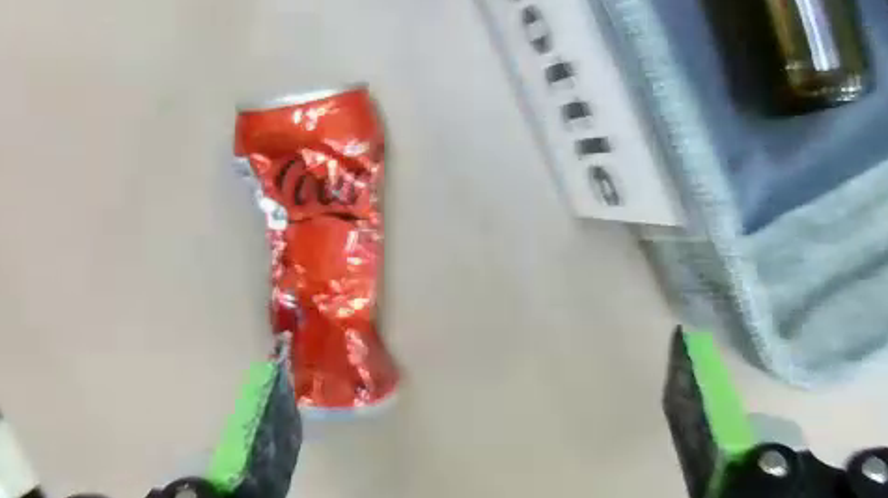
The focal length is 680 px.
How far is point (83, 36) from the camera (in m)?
0.287
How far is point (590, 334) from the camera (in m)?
0.273
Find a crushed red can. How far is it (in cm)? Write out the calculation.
Position in the image: (306, 148)
Endpoints: (301, 96), (353, 409)
Size in pixels = √((353 - 301)² + (409 - 96)²) = 317 px
Actual size ≈ 12.3 cm
Depth = focal length × actual size / size in pixels = 680 × 12.3 / 317 = 26.4 cm
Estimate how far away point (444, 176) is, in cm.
27.4
